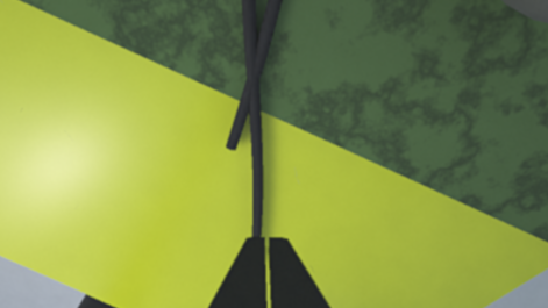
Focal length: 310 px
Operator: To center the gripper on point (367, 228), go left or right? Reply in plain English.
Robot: Should be right.
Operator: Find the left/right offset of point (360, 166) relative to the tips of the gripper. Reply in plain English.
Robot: Approximately 5.7 cm to the right.
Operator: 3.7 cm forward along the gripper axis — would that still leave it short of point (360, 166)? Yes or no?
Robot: yes
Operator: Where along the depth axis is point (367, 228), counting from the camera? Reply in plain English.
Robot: Its depth is about 20.2 cm.
